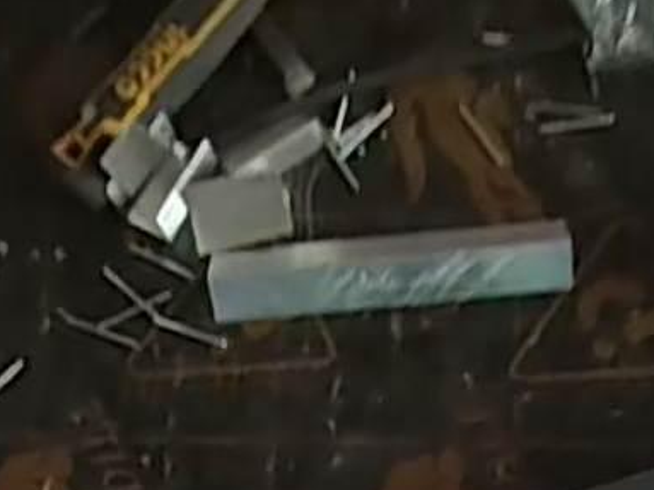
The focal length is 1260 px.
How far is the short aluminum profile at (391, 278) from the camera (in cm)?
55.3
